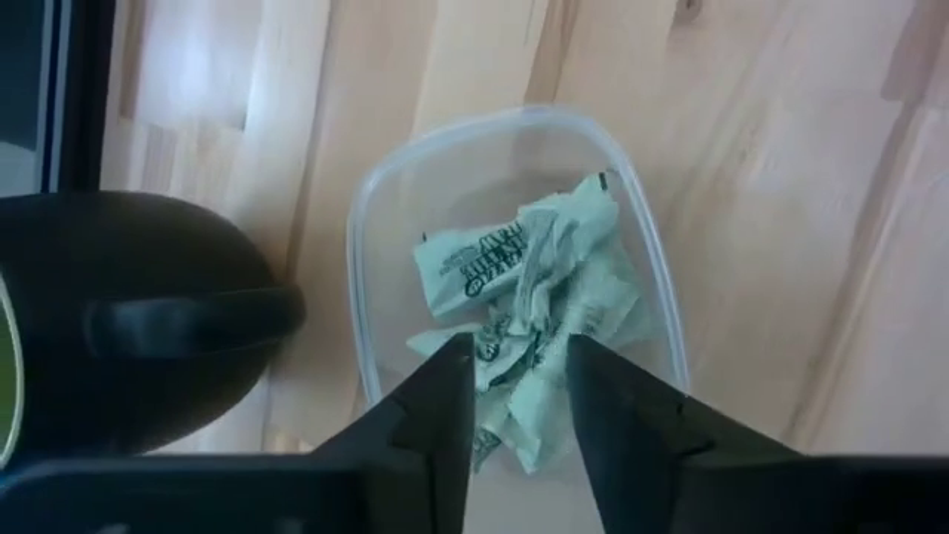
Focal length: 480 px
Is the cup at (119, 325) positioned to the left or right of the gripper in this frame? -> left
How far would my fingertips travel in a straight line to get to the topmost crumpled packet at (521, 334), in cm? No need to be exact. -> 5
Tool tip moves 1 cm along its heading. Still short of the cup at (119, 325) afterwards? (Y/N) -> Y.
